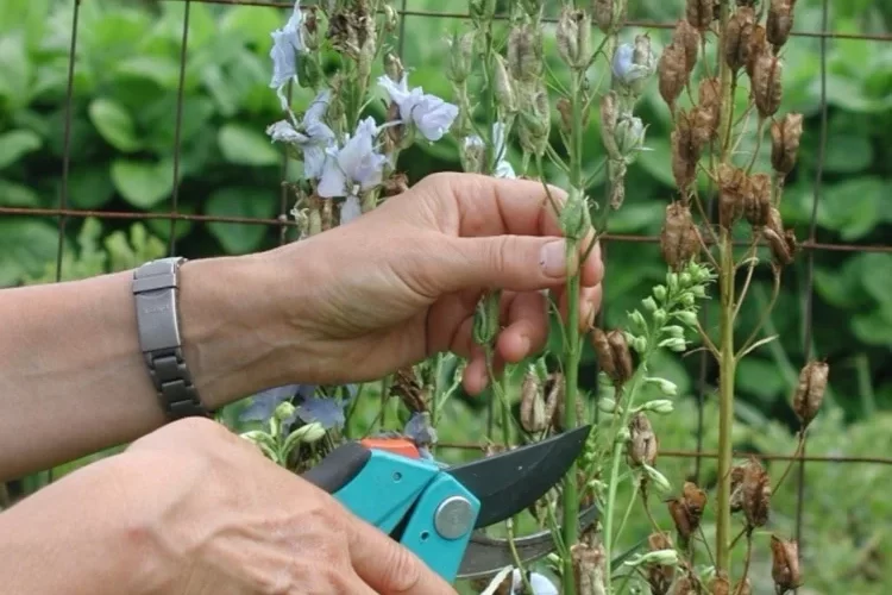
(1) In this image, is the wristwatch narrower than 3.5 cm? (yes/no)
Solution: Yes
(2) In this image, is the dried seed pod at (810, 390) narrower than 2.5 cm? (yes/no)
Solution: Yes
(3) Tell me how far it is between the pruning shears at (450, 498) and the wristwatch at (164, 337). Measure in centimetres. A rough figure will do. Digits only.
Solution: 17
